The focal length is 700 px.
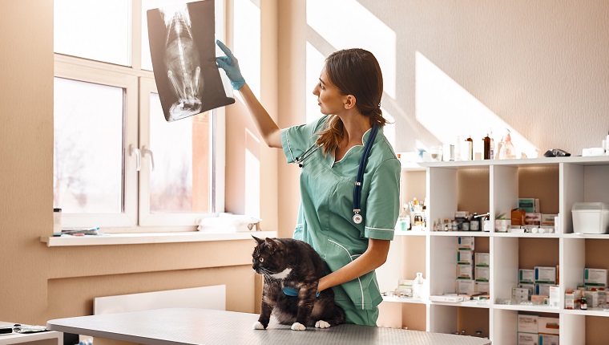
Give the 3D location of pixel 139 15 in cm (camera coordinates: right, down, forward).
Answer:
(-98, -93, 419)

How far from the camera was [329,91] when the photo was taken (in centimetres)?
193

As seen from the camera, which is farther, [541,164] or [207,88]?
[541,164]

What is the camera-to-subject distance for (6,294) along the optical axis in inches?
125

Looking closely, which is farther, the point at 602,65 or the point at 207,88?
the point at 602,65

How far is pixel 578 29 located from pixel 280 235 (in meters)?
2.21

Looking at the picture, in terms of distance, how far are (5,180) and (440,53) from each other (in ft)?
8.23

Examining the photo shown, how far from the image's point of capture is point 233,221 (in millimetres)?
4344

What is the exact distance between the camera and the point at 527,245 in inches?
152

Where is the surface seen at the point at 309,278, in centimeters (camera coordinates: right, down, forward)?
(1, 27, 179)

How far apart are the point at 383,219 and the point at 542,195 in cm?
225

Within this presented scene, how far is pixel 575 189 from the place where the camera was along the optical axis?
3615 mm

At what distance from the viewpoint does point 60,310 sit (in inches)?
135

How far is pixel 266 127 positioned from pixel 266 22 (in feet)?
8.24

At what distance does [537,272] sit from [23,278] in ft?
8.58

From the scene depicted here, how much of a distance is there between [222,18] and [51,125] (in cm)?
161

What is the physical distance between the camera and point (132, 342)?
175 cm

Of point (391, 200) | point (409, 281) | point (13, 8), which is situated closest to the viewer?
point (391, 200)

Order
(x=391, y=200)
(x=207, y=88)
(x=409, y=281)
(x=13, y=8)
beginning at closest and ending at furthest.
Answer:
(x=391, y=200), (x=207, y=88), (x=13, y=8), (x=409, y=281)

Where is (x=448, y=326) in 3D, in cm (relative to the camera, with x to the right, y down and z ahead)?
(81, 86, 394)

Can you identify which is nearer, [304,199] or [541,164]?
[304,199]

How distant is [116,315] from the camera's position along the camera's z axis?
2.11 meters

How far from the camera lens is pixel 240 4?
4.67 meters
